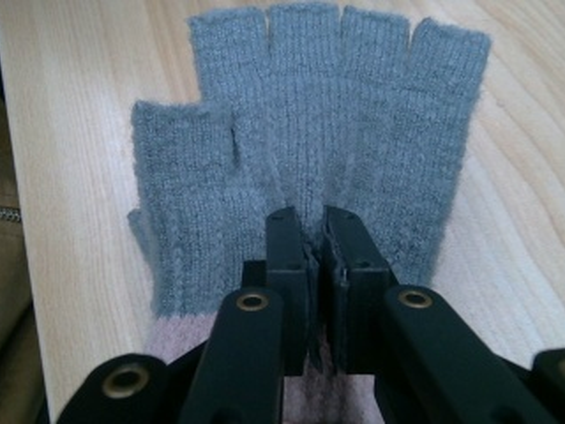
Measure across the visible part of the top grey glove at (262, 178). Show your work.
Physical size ≈ 8.0 cm
Endpoints: (139, 176), (455, 182)
Apparent size = √((455 − 139)² + (182 − 176)²) = 316 px
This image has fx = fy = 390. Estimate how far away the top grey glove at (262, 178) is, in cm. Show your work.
Distance = focal length × physical size / apparent size = 390 × 8.0 / 316 = 9.9 cm
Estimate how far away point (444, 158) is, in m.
0.096
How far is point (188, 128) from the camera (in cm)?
9.7
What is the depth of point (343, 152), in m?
0.096
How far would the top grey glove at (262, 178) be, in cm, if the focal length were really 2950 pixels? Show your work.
Distance = focal length × physical size / apparent size = 2950 × 8.0 / 316 = 74.7 cm
